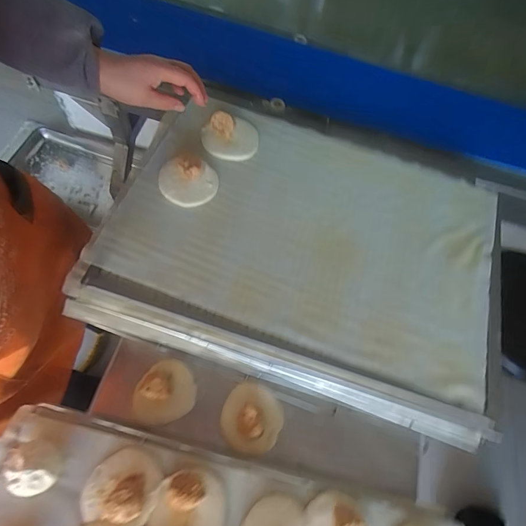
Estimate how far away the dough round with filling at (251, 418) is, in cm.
52.2
